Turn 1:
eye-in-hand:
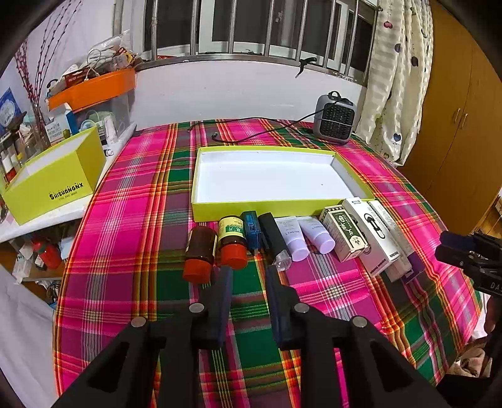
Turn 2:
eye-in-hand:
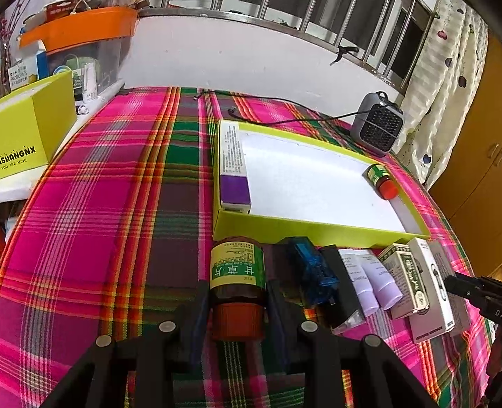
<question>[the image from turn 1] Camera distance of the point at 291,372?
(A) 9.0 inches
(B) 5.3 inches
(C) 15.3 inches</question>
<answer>B</answer>
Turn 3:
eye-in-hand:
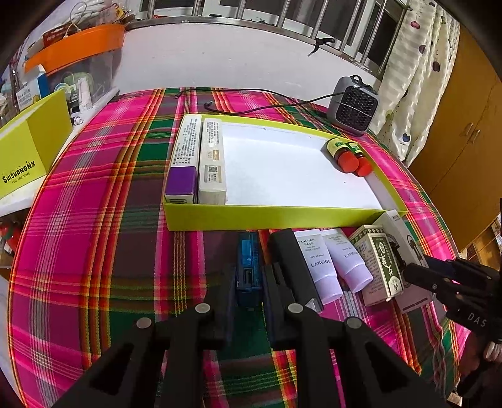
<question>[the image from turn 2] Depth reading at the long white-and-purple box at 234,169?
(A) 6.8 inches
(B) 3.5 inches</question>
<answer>A</answer>
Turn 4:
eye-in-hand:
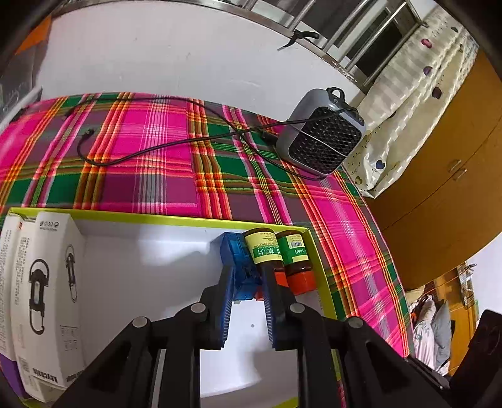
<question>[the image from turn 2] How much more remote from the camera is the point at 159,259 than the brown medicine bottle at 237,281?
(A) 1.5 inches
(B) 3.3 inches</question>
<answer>A</answer>
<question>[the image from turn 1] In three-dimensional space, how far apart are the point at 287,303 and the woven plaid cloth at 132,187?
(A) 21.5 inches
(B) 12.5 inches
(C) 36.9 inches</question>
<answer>B</answer>
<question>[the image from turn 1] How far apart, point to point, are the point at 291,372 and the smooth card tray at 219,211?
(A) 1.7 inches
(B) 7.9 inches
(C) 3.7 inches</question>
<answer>B</answer>
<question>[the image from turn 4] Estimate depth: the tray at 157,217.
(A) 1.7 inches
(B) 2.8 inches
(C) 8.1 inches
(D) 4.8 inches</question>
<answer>D</answer>
